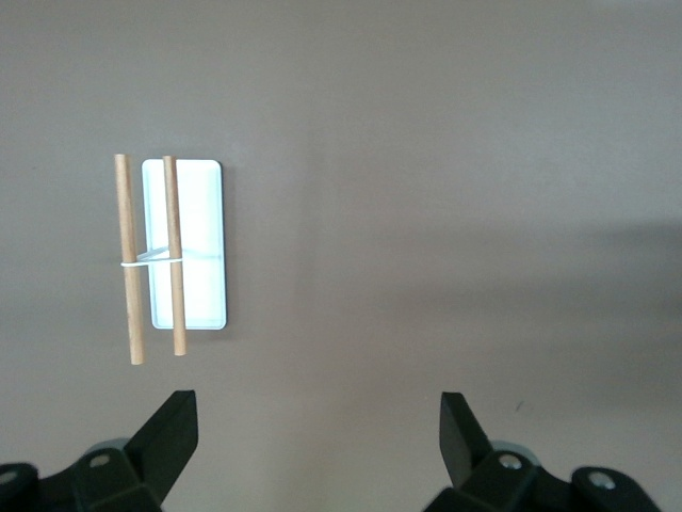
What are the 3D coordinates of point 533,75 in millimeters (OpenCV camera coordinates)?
(260, -255, 563)

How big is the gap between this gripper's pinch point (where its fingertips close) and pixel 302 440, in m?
0.526

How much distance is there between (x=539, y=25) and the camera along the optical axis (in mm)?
554

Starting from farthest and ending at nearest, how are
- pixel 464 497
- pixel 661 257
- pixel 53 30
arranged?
pixel 661 257 → pixel 53 30 → pixel 464 497

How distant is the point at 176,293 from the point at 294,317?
0.181 meters

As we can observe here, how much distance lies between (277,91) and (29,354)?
21.05 inches

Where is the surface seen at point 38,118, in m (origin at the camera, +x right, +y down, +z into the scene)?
(-0.420, -0.195, 0.563)

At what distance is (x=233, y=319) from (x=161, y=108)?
31.2 centimetres

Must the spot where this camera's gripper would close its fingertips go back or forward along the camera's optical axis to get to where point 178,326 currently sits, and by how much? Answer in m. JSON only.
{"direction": "forward", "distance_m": 0.328}

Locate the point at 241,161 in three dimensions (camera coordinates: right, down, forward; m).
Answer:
(-0.143, -0.138, 0.575)

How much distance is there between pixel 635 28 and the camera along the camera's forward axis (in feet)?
1.827

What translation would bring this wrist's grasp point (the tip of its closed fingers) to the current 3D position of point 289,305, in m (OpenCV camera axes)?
(-0.070, 0.004, 0.443)

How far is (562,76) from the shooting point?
564mm

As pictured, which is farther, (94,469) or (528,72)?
(528,72)

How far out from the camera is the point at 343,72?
559mm

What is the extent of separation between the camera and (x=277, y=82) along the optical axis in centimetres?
56.0

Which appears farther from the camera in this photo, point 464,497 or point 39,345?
point 39,345

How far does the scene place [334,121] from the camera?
569 millimetres

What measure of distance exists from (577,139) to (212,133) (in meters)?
0.510

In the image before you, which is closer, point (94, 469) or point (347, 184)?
point (94, 469)

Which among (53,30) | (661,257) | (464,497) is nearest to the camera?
(464,497)

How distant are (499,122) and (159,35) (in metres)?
0.477

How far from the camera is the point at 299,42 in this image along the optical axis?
553 mm

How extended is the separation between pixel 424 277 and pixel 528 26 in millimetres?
370

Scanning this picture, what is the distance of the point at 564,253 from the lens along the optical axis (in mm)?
602

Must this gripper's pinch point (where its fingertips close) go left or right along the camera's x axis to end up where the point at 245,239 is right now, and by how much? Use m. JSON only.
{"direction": "left", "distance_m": 0.131}

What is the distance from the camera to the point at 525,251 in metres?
0.600
